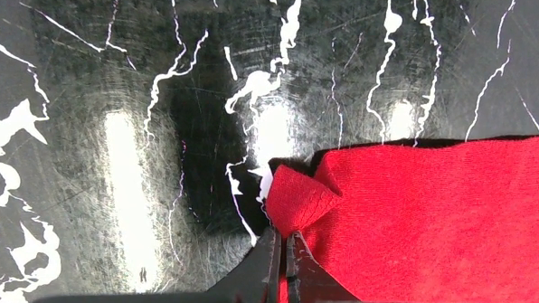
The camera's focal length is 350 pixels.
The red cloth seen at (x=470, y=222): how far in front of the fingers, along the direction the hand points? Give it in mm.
approx. 22 mm
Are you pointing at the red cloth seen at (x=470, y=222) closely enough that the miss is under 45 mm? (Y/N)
N
